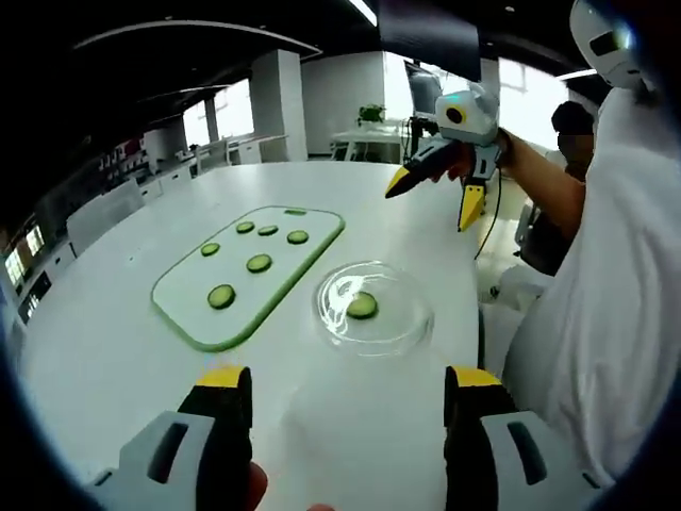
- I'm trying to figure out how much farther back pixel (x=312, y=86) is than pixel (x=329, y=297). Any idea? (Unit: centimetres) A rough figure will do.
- Roughly 358 cm
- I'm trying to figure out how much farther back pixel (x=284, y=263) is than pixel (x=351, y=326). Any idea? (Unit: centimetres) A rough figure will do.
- Roughly 7 cm
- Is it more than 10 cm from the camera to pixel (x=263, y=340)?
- Yes
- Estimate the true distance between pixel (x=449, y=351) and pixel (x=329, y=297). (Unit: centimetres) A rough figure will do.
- Roughly 13 cm
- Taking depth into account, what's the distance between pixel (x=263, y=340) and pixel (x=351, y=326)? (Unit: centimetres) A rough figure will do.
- Roughly 8 cm
